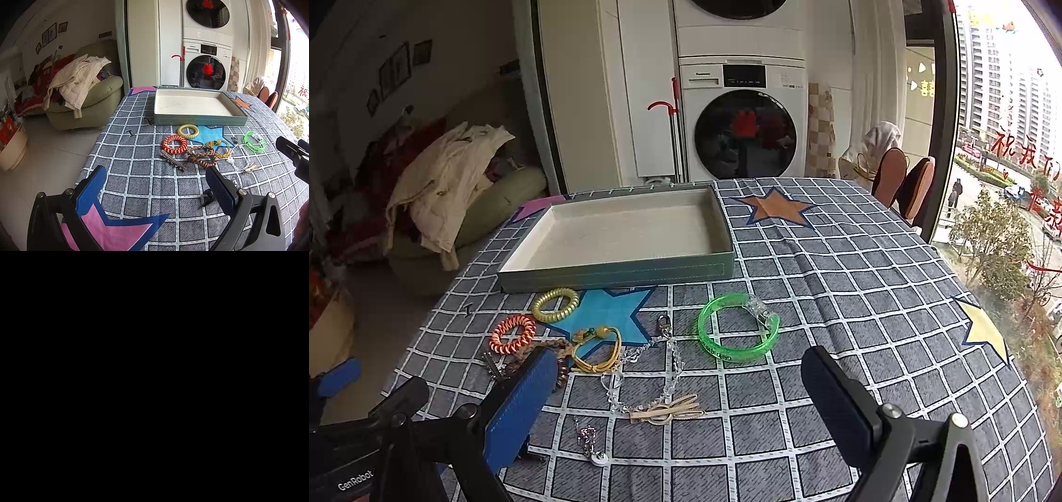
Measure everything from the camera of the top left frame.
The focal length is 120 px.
Find the distance between the orange coil at x=174, y=144 and the camera. Answer in m. Return JSON. Answer: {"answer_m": 0.266}
Need to know how much deeper the spot at pixel x=149, y=97 is than the spot at pixel x=193, y=171. Answer in m. Return JSON. Answer: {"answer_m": 0.270}
Taking 2.4 m as the threshold, is the spot at pixel x=187, y=74 beyond it from the camera? Return JSON. Answer: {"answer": false}
how far away is the spot at pixel x=221, y=114 from the camera in this shot
Answer in m. Return JSON. Answer: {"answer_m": 0.359}
0.09 m — is the spot at pixel x=142, y=177 closer than that to the camera? Return JSON. Answer: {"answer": false}
Find the distance between the orange coil at x=174, y=144 and the spot at pixel x=187, y=74. Answer in m. Return JSON. Answer: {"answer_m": 1.249}
